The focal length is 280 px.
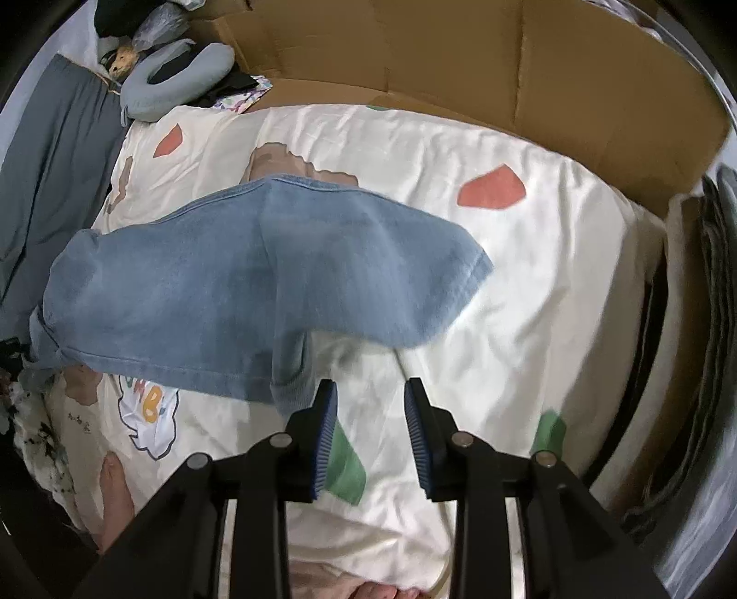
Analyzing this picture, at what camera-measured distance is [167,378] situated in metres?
0.242

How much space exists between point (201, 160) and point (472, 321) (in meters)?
0.457

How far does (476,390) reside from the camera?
19.0 cm

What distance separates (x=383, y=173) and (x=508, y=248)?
14.8 cm

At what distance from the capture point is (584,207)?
20.8 cm

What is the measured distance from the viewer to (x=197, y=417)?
0.224 m

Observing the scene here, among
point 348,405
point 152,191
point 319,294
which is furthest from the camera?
point 152,191

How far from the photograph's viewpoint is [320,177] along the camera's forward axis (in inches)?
11.08

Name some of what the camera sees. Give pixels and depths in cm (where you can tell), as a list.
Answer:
- grey neck pillow [186, 74]
- patterned cream bed sheet [529, 285]: 20.5 cm

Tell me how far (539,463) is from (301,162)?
1.140ft

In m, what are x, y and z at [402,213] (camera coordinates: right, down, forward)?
(0.026, -0.081, 0.221)

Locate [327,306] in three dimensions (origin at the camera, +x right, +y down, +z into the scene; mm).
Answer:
(-24, -3, 153)

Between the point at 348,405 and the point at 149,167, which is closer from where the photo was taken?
the point at 348,405

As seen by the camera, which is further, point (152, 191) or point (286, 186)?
point (152, 191)

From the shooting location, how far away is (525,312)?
19.9 centimetres

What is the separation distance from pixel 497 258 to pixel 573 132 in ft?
0.670

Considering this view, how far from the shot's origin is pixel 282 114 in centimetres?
34.9

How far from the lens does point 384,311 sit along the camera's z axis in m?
0.163
